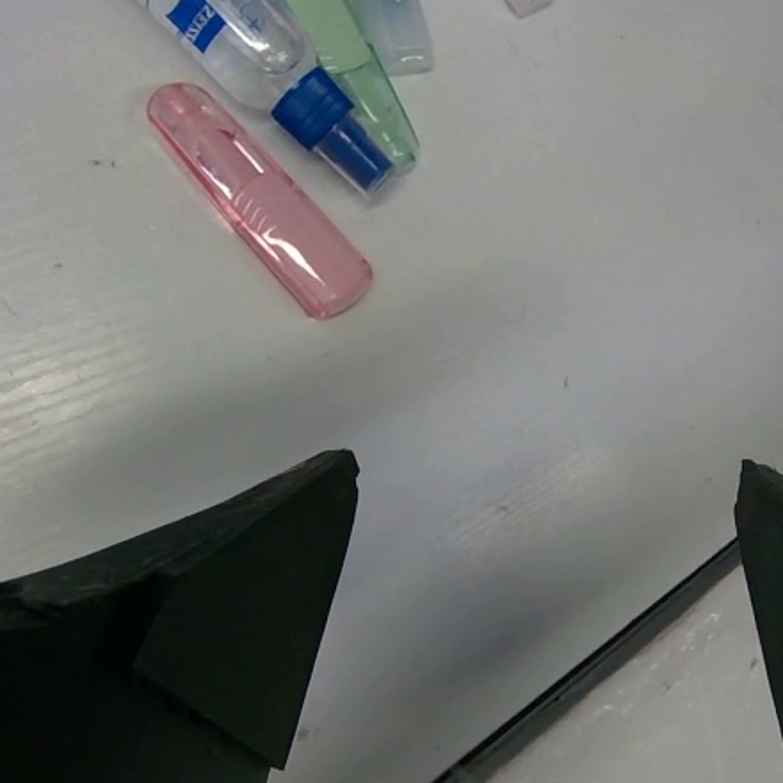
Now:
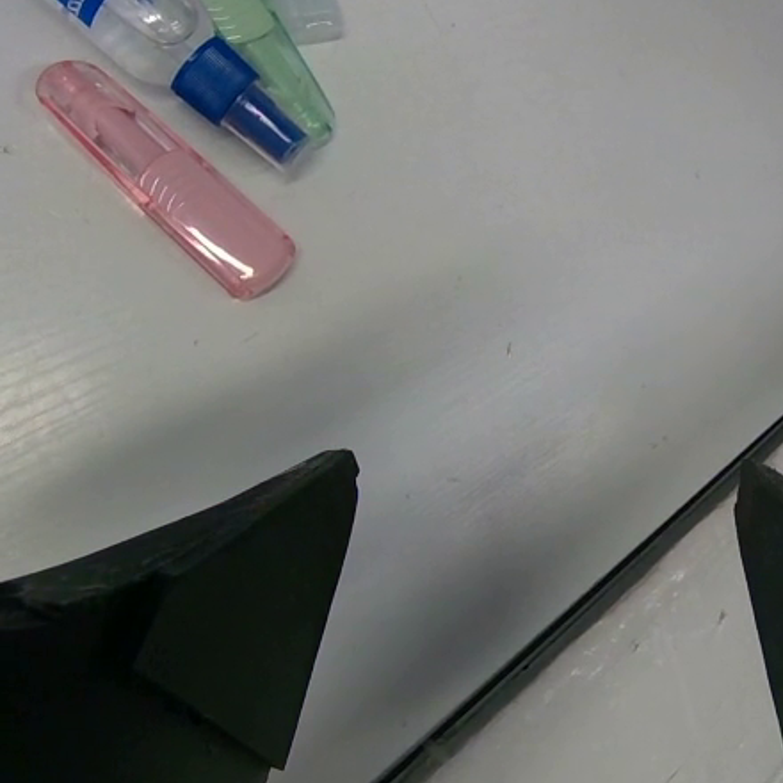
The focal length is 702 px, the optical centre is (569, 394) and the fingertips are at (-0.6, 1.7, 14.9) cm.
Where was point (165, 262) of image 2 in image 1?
[249, 279]
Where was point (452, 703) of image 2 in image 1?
[485, 731]
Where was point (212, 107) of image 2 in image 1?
[308, 134]
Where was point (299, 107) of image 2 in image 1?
[387, 137]
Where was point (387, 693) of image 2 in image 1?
[421, 715]
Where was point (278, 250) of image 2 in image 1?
[356, 273]
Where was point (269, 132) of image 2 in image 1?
[359, 160]
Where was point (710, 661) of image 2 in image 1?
[740, 707]
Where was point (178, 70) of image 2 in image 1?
[281, 97]
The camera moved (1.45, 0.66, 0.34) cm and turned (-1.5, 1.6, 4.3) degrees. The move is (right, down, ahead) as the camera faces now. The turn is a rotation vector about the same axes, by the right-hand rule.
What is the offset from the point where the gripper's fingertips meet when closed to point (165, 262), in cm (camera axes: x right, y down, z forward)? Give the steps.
In image 1: (249, 279)
Lens distortion: small
With the camera's turn undone = (249, 279) rotated by (1.5, -1.6, -4.3) degrees = (215, 284)
Parallax in x = 215 − 165 = 50 px
Pixels from centre = 215 − 569 = -354 px
Depth = (focal length × move right − pixels from centre × move ahead) ÷ parallax = (702 × 1.45 − (-354) × 0.34) ÷ 50 = (1017.9 − (-120.36)) ÷ 50 = 1138.26 ÷ 50 = 22.8 cm
Right of the camera ≈ -13.3 cm
Down from the camera ≈ -4.3 cm
From the fingertips = (right, down, depth) − fingertips = (-13.3, -4.3, 22.8) − (-0.6, 1.7, 14.9) = (-12.7, -6.0, 7.9) cm
Between the fingers? no
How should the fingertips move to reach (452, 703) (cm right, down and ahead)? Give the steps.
In image 1: (485, 731)
Lens distortion: small
With the camera's turn undone = (485, 731) rotated by (1.5, -1.6, -4.3) degrees = (491, 716)
Parallax in x = 491 − 452 = 39 px
Pixels from centre = 491 − 569 = -78 px
Depth = (focal length × move right − pixels from centre × move ahead) ÷ parallax = (702 × 1.45 − (-78) × 0.34) ÷ 39 = (1017.9 − (-26.52)) ÷ 39 = 1044.42 ÷ 39 = 26.8 cm
Right of the camera ≈ -4.5 cm
Down from the camera ≈ 12.0 cm
From the fingertips = (right, down, depth) − fingertips = (-4.5, 12.0, 26.8) − (-0.6, 1.7, 14.9) = (-3.9, 10.3, 11.9) cm
Between the fingers? no
